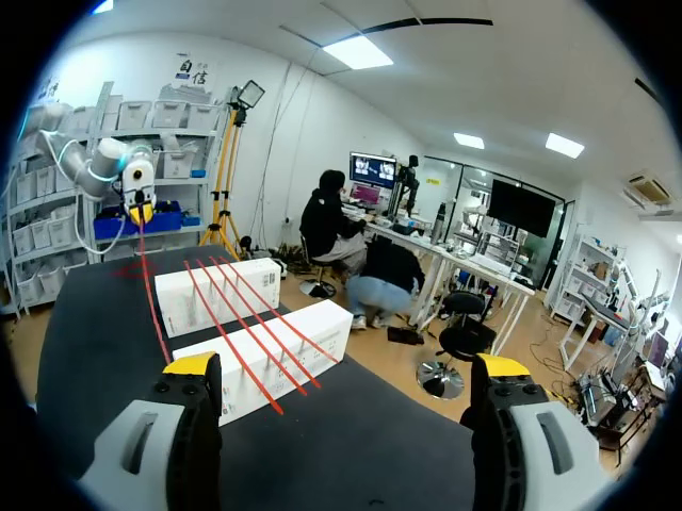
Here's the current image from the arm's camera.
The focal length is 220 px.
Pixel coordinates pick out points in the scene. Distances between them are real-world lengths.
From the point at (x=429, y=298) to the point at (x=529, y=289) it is 85 centimeters.
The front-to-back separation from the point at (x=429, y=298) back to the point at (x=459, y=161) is 317 centimeters.
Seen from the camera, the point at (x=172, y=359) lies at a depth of 28 centimeters.
